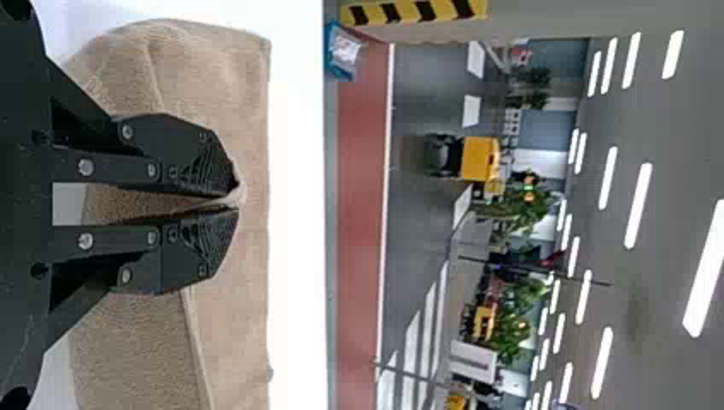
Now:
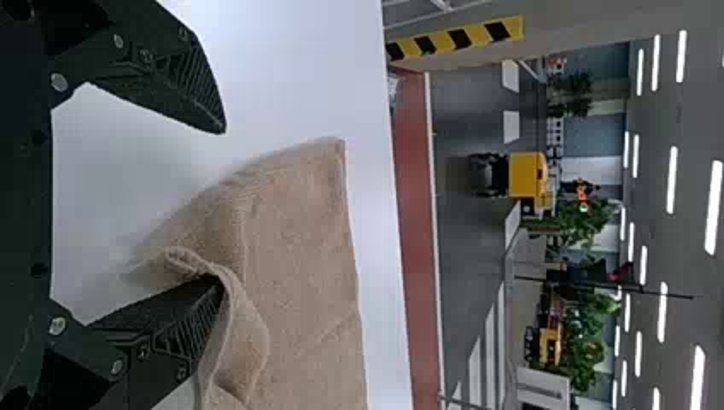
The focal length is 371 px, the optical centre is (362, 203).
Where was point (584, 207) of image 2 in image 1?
[529, 196]
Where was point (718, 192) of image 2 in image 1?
[644, 191]
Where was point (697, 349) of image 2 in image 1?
[607, 330]
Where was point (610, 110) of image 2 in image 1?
[564, 107]
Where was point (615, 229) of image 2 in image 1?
[554, 220]
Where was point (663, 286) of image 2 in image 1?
[587, 273]
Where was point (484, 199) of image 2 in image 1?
[436, 179]
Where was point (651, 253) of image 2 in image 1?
[582, 244]
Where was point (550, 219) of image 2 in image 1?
[497, 205]
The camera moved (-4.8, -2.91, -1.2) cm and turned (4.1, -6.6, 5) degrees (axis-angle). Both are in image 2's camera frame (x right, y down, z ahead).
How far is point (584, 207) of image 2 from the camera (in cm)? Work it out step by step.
In image 1: (529, 196)
Lens distortion: small
Without the rotation = (529, 196) rotated by (-4.1, 6.6, -5) degrees = (583, 206)
Parallax in x = 583 - 584 = -1 px, too small to triangulate
Depth: about 807.3 cm
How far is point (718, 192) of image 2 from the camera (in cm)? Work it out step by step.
In image 1: (644, 191)
Lens distortion: small
Without the rotation = (644, 191) rotated by (-4.1, 6.6, -5) degrees = (716, 189)
Parallax in y = 189 - 192 = -3 px, too small to triangulate
Depth: about 465.6 cm
